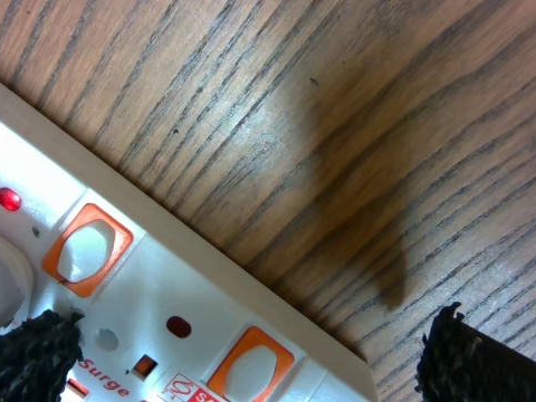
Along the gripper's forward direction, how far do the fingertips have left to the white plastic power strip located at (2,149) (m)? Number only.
0.018
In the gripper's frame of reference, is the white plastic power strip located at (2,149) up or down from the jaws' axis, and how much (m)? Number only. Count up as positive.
0.044
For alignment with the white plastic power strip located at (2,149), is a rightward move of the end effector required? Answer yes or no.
no
